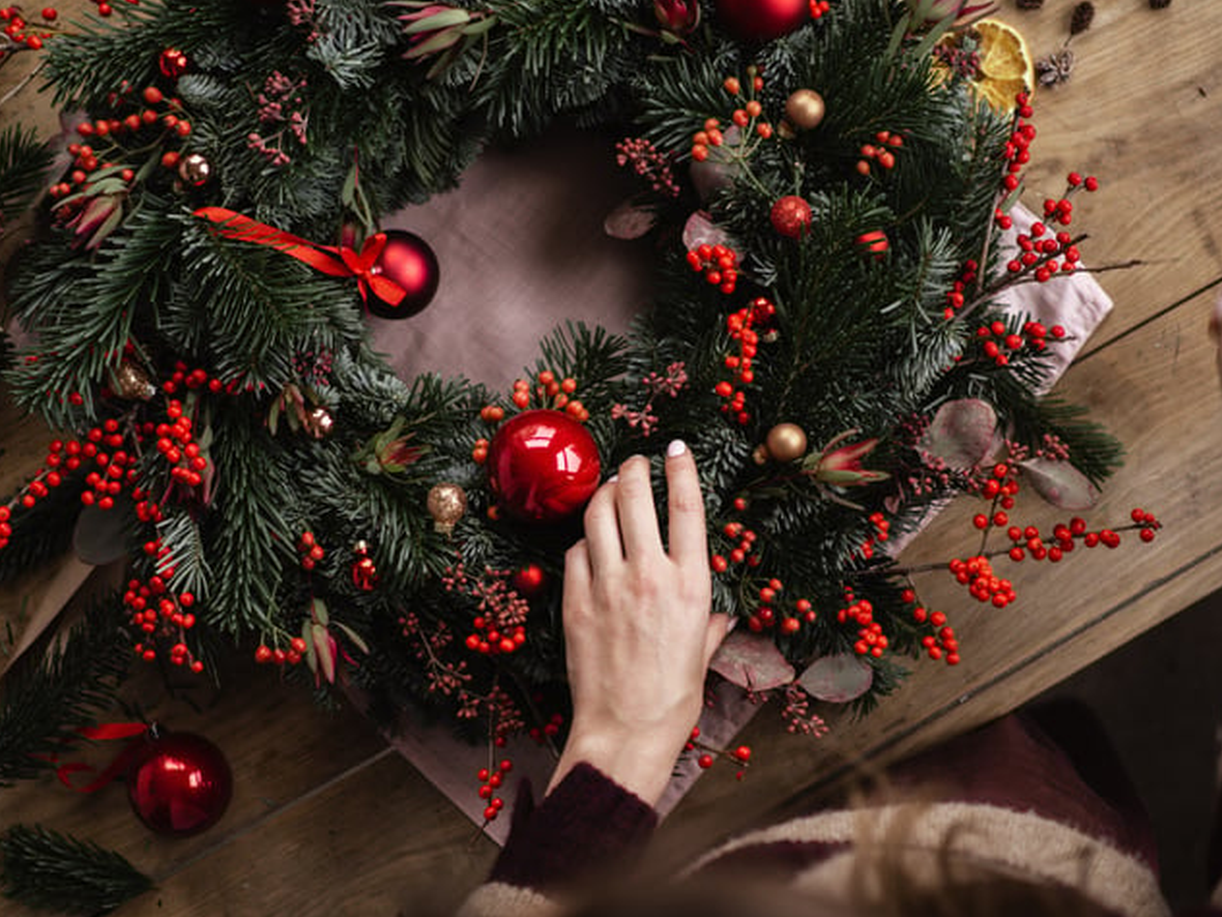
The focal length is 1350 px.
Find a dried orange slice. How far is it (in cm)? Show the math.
Location: (1000, 64)
Endpoints: (990, 18), (1010, 111)
Span in pixels = sqrt((1010 - 990)^2 + (111 - 18)^2) = 95 px
Actual span: about 5.5 cm
Depth = focal length * actual span / span in pixels = 1350 * 5.5 / 95 = 78.2 cm
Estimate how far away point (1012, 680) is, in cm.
78.8
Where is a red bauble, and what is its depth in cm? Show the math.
Location: (544, 467)
Endpoints: (536, 523), (550, 411)
Span in pixels = sqrt((550 - 536)^2 + (523 - 411)^2) = 113 px
Actual span: about 5.4 cm
Depth = focal length * actual span / span in pixels = 1350 * 5.4 / 113 = 64.5 cm
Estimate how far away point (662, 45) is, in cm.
67.6
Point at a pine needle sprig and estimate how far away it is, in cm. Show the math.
Location: (66, 871)
Endpoints: (0, 854), (147, 890)
Span in pixels = sqrt((147 - 0)^2 + (890 - 854)^2) = 151 px
Actual span: about 9.0 cm
Depth = focal length * actual span / span in pixels = 1350 * 9.0 / 151 = 80.5 cm
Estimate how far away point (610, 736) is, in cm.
66.1
